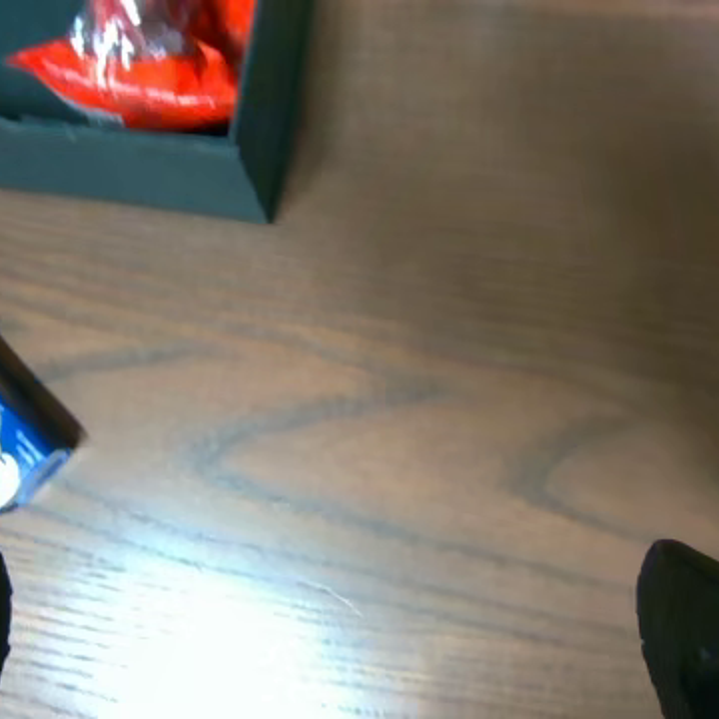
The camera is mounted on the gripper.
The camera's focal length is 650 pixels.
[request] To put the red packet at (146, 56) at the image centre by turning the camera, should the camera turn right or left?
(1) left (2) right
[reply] 1
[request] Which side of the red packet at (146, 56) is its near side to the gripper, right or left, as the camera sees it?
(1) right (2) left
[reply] 1
